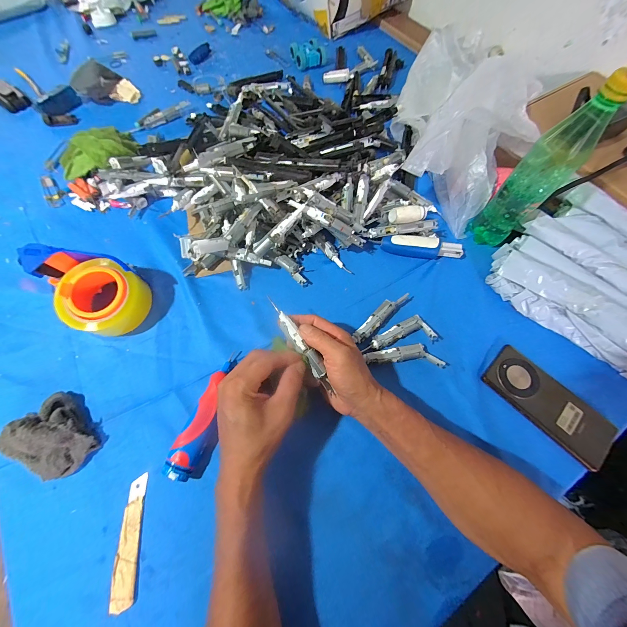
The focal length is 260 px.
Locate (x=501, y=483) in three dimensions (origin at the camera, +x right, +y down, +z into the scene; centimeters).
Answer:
(19.2, 17.3, 26.9)

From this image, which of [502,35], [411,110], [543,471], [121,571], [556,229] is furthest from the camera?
[502,35]

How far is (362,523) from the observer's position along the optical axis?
0.311m

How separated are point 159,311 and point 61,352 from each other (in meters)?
0.141

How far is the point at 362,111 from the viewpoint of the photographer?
597mm

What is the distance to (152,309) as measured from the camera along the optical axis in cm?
40.8

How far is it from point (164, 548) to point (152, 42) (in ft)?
3.597

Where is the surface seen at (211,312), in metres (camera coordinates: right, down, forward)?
(-0.158, -0.001, 0.407)

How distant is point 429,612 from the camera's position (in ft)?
0.915

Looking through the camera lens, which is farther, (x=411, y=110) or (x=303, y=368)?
(x=411, y=110)

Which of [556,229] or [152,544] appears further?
[556,229]

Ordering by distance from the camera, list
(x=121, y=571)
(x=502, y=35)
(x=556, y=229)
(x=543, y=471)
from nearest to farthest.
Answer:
1. (x=121, y=571)
2. (x=543, y=471)
3. (x=556, y=229)
4. (x=502, y=35)

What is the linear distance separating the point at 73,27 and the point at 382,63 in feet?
2.734

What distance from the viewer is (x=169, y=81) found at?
2.091 ft

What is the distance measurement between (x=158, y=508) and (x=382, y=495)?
0.872 ft

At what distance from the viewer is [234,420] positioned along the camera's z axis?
0.837 feet

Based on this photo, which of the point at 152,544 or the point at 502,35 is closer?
the point at 152,544

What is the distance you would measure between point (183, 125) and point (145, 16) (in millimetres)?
508

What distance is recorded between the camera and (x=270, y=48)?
2.308 ft

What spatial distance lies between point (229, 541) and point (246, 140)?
542 mm

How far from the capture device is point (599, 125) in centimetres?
29.7

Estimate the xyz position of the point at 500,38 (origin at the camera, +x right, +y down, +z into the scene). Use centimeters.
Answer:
(45.2, -66.7, 64.0)

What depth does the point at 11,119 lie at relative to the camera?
1.858 feet
